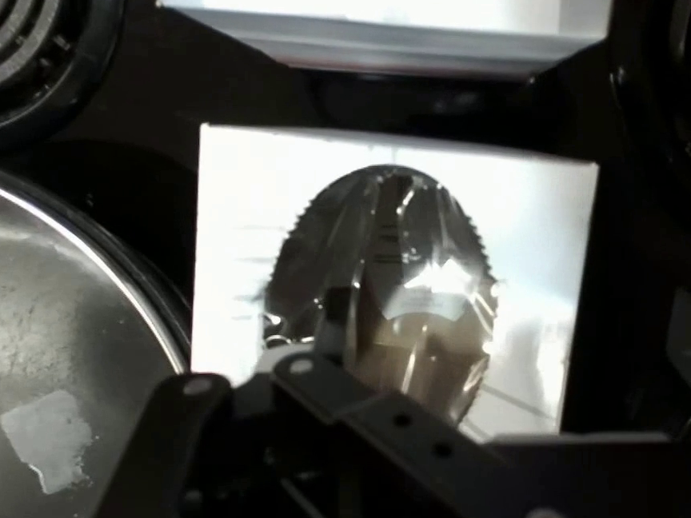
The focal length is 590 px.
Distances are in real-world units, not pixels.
Could you work out the distance between point (417, 133) and point (522, 85)? Answer: 0.055 meters
Looking at this photo, is point (544, 328) farther from the camera than point (432, 440)? Return a boolean. Answer: true
Of the two, point (382, 219) and point (417, 133), which one is farther back? Answer: point (417, 133)
